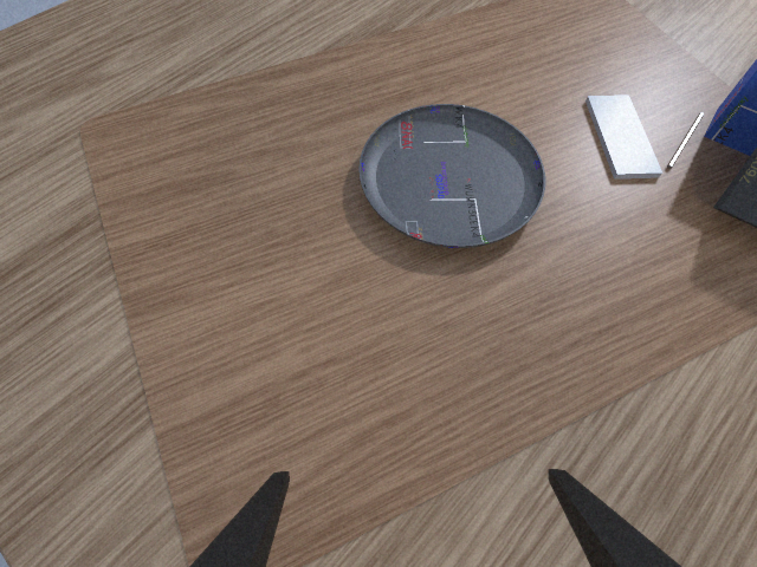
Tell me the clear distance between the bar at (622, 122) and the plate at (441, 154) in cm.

Approximately 5.7 centimetres.

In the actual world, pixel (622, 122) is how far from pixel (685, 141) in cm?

Approximately 4.9 centimetres.

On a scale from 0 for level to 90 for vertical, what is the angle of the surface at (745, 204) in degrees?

Approximately 46 degrees.

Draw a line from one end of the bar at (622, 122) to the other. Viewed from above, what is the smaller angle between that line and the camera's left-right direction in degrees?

Approximately 87 degrees.

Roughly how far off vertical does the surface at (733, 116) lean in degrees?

Approximately 0 degrees.

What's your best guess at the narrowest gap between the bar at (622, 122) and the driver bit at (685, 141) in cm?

Approximately 0.9 centimetres.

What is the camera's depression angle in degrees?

Approximately 61 degrees.

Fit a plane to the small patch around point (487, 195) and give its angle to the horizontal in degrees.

Approximately 0 degrees.

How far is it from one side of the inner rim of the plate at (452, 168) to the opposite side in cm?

Approximately 13.1 centimetres.

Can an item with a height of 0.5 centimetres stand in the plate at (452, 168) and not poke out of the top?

Yes.

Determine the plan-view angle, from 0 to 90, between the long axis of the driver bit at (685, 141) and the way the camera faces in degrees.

Approximately 35 degrees.

